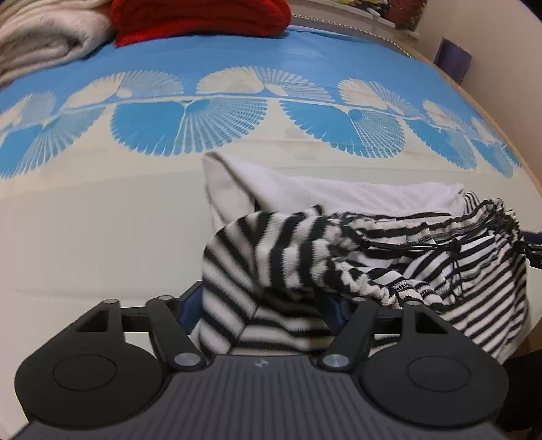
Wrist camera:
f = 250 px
Prompt: Which one is more in the foreground, the black-and-white striped garment seen at 372,257 or the folded red knit seen at 203,17?
Response: The black-and-white striped garment

Prompt: From the camera's point of view, is the white cloth seen at 305,189 or the surface at 113,43 farther away?
Response: The surface at 113,43

Prompt: Depth difference? the surface at 256,140 vs. the surface at 150,213.
Response: 0.093 metres

Prompt: Report the depth value at the surface at 445,200.
Response: 0.289 metres

